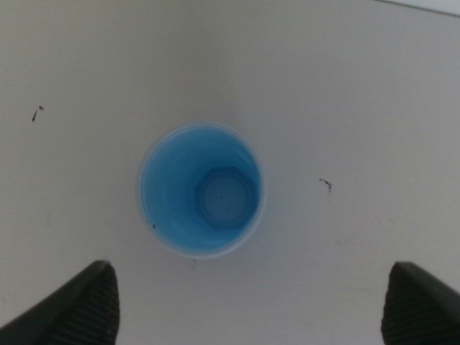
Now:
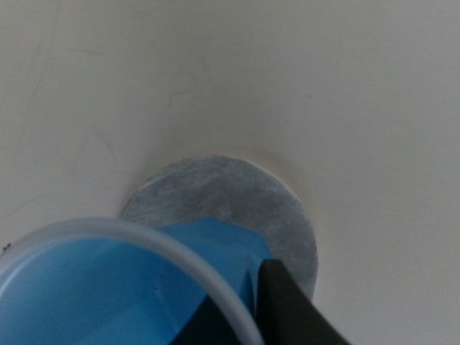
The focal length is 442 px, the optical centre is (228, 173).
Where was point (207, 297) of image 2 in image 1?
on the gripper
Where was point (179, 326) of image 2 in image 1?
on the gripper
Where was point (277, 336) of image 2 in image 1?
on the gripper
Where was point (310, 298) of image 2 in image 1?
on the gripper
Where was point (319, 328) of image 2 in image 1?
on the gripper
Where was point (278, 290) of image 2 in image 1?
on the gripper
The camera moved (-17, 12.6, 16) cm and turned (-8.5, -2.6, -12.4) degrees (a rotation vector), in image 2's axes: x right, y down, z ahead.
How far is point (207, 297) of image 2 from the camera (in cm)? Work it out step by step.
Match in image 1: it moves with the camera, so can't triangulate
Estimated depth ≈ 9.4 cm
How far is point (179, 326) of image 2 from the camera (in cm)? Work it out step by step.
Match in image 1: it moves with the camera, so can't triangulate
Estimated depth ≈ 8.3 cm
